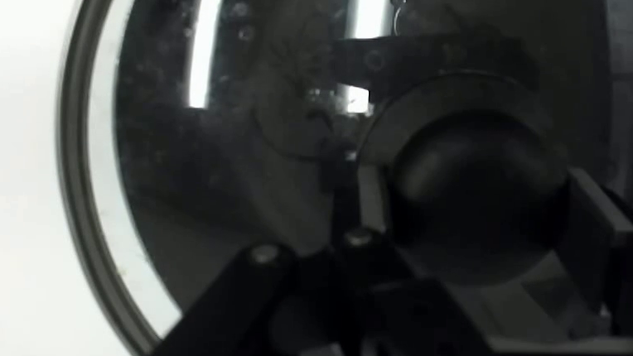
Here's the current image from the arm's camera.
Query: The spot at pixel (232, 22) is how far from the camera?
Result: 20.0 centimetres
Query: How far back from the lens is the lid near (289, 37)?
Result: 19.7 centimetres
Query: Does the camera see the spot at pixel (382, 319) at a greater distance than the spot at pixel (156, 194)? (Y/N)
Result: N
Query: Find the depth of the spot at pixel (118, 53).
Result: 20.4 centimetres
Query: Camera-wise, the spot at pixel (30, 11) or the spot at pixel (263, 170), which is closer?
Result: the spot at pixel (263, 170)
